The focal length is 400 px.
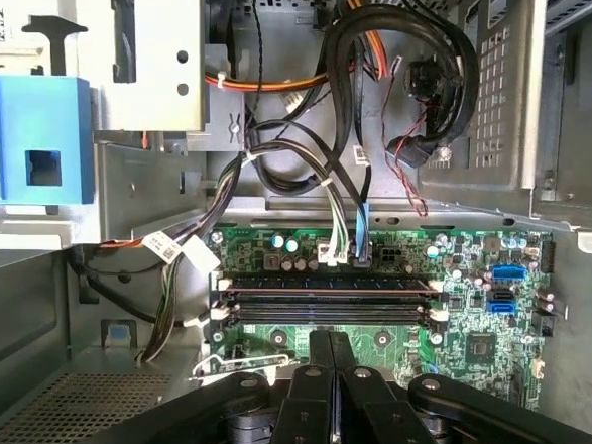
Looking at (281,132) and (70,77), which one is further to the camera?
(281,132)

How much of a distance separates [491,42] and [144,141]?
0.158 meters

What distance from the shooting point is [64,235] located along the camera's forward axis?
0.132 meters

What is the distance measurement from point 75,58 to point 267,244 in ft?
0.577

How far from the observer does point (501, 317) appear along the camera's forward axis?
28.6 cm

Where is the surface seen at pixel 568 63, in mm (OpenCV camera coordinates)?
(189, -110, 271)

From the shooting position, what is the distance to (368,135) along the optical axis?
28.4 cm

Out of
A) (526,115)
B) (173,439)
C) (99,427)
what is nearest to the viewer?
(173,439)

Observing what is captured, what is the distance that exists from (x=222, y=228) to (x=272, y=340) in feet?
0.292

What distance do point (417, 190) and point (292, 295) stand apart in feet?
0.385

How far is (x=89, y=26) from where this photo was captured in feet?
0.412

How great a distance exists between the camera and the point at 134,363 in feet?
0.906

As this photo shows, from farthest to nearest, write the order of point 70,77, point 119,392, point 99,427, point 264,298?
point 264,298, point 119,392, point 99,427, point 70,77

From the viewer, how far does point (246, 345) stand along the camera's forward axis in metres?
0.290

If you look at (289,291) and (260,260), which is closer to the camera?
(289,291)

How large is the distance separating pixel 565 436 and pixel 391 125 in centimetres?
23.2

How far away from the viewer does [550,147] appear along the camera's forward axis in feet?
0.931

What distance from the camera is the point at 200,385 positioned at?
0.270 m

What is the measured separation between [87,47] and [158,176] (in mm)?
70

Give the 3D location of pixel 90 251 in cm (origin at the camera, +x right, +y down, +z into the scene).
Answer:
(-15.1, 2.2, 29.4)

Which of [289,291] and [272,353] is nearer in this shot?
[289,291]

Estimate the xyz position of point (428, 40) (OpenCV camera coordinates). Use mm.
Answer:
(57, -77, 168)

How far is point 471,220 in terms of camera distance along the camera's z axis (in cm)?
28.8
